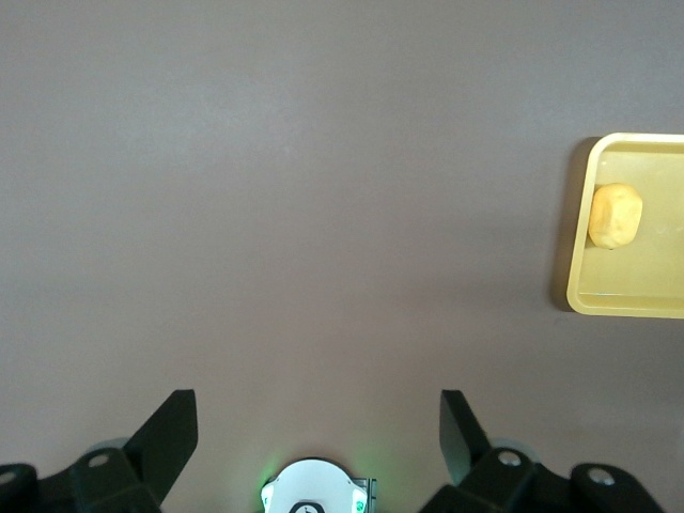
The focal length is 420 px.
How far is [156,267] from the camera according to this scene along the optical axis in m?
0.648

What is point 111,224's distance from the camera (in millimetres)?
636

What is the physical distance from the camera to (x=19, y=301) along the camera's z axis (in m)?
0.672

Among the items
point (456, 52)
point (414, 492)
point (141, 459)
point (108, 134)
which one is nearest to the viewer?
point (141, 459)

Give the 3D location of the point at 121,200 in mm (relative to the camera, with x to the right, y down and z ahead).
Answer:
(-341, -92, 626)

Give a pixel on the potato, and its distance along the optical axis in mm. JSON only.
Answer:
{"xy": [615, 216], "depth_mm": 560}

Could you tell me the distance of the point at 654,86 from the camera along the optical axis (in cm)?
56.1

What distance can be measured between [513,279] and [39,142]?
29.21 inches

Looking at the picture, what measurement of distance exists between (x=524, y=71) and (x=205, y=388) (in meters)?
0.687

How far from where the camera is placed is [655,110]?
568 millimetres

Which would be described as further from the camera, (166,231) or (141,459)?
(166,231)

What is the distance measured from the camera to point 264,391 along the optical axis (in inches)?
27.03

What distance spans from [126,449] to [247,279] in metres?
0.538

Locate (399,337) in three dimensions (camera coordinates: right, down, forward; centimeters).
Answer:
(8.5, 12.0, 65.4)

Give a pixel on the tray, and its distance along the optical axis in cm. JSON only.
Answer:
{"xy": [631, 294], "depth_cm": 62.0}

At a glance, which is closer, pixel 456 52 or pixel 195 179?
pixel 456 52

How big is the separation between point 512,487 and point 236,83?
608mm

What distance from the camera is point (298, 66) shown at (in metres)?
0.577

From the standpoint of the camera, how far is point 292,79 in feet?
1.906
